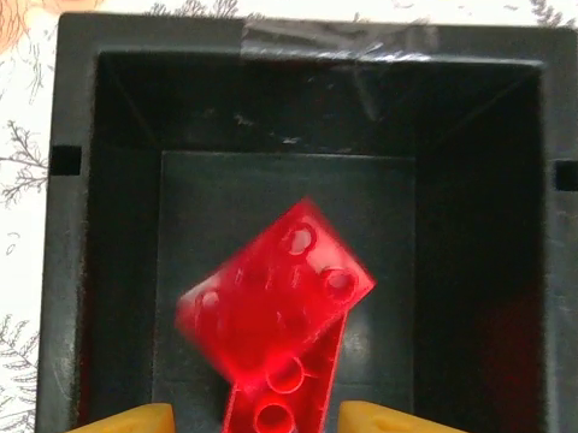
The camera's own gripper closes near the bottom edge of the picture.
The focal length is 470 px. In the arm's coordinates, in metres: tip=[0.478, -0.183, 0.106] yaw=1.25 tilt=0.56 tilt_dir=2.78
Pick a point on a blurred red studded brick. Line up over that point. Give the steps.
Blurred red studded brick: pixel (273, 282)
Spot straight below the gripper: (251, 383)
Offset right in the picture: about 0.007 m
Offset up in the picture: about 0.031 m
Picture right, in the arm's axes = (cos(yaw), sin(yaw)) = (cos(1.25), sin(1.25)) = (0.315, 0.949)
Picture up, in the arm's axes = (-sin(yaw), cos(yaw)) = (-0.949, 0.315)
Move = offset right * picture right + offset up * picture up = 0.007 * (0.315, 0.949) + 0.031 * (-0.949, 0.315) = (-0.027, 0.016) m
New position = tip + move = (0.478, -0.183) + (-0.027, 0.016) = (0.451, -0.167) m
Distance to move = sqrt((-0.027)^2 + 0.016^2) = 0.031 m
Lined up before moving (within 0.02 m)? 0.031 >= 0.02, so no
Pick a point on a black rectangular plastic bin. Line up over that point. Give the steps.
Black rectangular plastic bin: pixel (75, 264)
Spot straight below the gripper: (251, 383)
Offset right in the picture: about -0.039 m
Offset up in the picture: about 0.034 m
Picture right, in the arm's axes = (cos(yaw), sin(yaw)) = (cos(1.25), sin(1.25)) = (0.315, 0.949)
Picture up, in the arm's axes = (-sin(yaw), cos(yaw)) = (-0.949, 0.315)
Move = offset right * picture right + offset up * picture up = -0.039 * (0.315, 0.949) + 0.034 * (-0.949, 0.315) = (-0.045, -0.026) m
New position = tip + move = (0.478, -0.183) + (-0.045, -0.026) = (0.433, -0.209) m
Distance to move = sqrt((-0.045)^2 + (-0.026)^2) = 0.052 m
Lined up before moving (within 0.02 m)? 0.052 >= 0.02, so no
